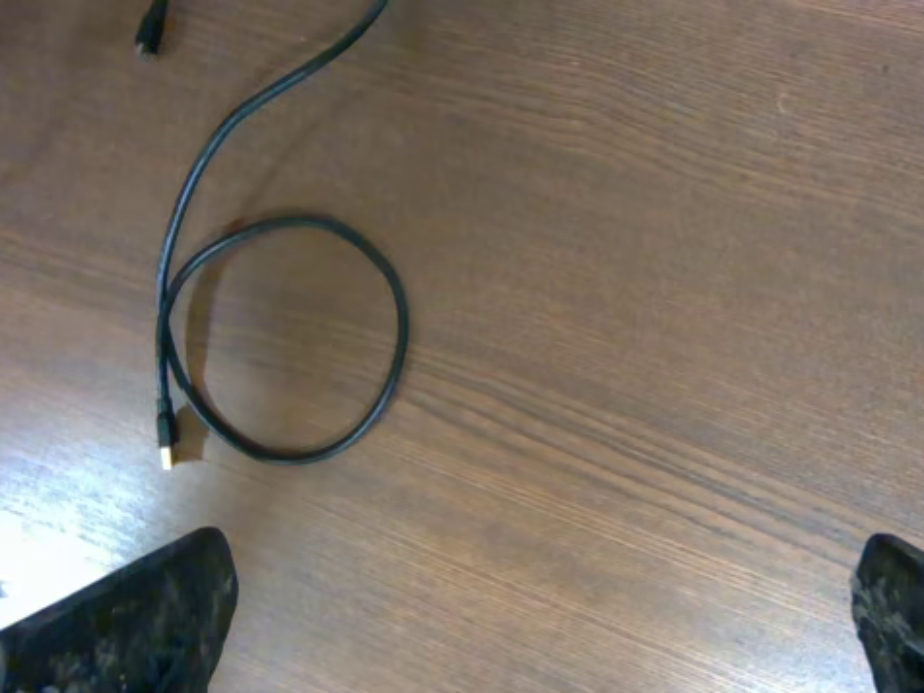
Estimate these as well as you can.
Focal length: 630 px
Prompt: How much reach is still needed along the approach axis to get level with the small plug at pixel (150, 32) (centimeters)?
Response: Still 35 cm.

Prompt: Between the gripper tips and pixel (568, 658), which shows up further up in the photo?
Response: The gripper tips are further up in the photo.

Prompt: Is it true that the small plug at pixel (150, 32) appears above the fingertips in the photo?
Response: Yes.

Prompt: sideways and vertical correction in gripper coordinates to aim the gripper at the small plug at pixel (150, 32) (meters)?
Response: It's 0.24 m to the left and 0.09 m up in the gripper's frame.

